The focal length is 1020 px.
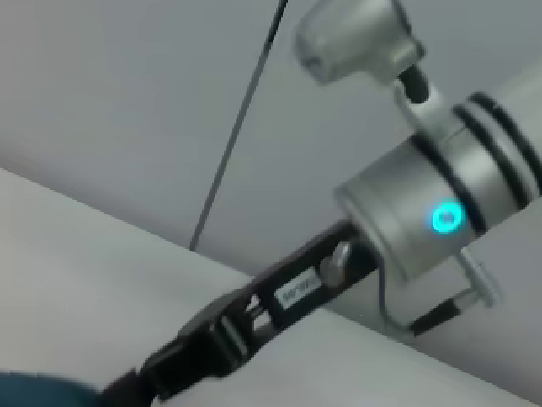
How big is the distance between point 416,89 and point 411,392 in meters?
0.28

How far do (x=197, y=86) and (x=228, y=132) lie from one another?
4.1cm

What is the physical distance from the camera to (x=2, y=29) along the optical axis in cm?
77.4

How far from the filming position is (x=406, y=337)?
0.77m

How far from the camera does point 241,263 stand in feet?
2.58

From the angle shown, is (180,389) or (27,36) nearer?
(180,389)

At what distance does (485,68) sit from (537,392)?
242mm

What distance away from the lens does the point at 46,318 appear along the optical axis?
60.4cm

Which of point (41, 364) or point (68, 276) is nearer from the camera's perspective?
point (41, 364)

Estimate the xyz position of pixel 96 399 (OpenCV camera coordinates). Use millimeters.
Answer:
(-90, 101, 531)

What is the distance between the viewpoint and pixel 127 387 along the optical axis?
52.3 cm

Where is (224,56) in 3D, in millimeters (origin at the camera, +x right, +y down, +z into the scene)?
(-34, -109, 749)

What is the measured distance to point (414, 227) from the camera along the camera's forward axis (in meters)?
0.47

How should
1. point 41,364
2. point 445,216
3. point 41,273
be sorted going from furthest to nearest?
1. point 41,273
2. point 41,364
3. point 445,216

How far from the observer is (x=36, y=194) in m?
0.77

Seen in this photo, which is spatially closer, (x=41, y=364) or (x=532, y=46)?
(x=41, y=364)

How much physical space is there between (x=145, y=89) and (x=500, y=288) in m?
0.30

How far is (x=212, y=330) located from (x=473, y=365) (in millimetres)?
323

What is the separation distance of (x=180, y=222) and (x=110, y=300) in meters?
0.15

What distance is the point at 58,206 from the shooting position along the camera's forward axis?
76.0cm

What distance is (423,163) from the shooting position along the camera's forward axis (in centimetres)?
47.5

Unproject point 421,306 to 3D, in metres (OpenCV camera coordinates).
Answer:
(0.111, 0.077, 0.769)

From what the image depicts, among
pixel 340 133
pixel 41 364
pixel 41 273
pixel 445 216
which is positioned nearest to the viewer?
pixel 445 216
